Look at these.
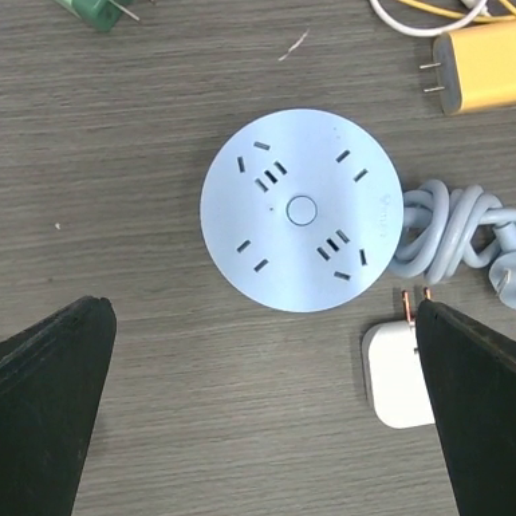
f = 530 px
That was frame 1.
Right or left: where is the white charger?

Right.

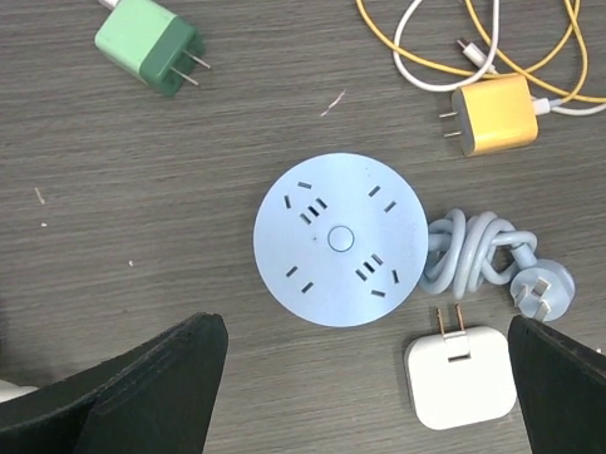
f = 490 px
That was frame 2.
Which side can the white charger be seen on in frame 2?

Right.

